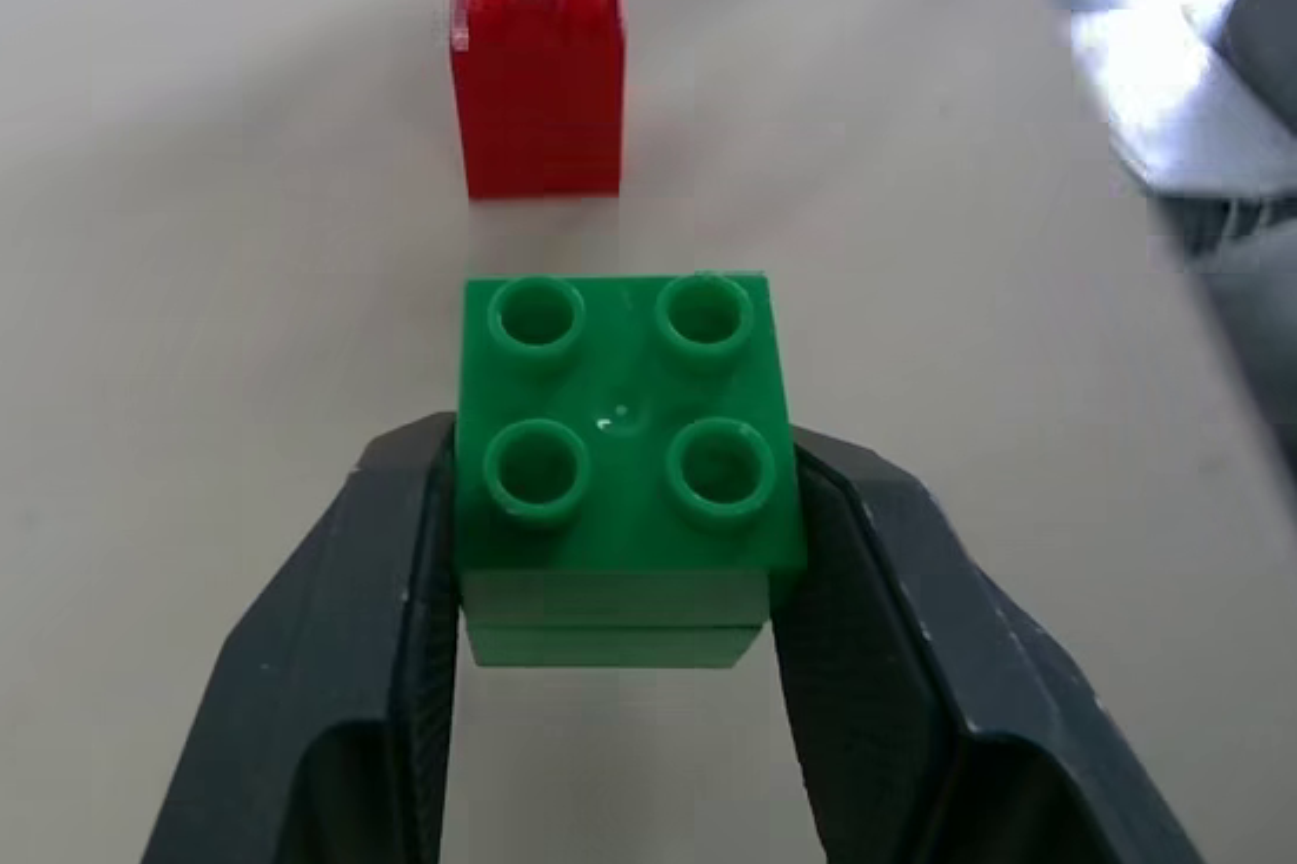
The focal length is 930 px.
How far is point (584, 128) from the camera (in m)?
0.184
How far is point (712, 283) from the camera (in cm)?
9.5
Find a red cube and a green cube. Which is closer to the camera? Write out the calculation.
Red cube: at (540, 64), depth ≈ 17.3 cm
Green cube: at (615, 434), depth ≈ 8.9 cm
Compare the depths: 8.9 < 17.3
Answer: green cube
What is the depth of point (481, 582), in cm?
8.7
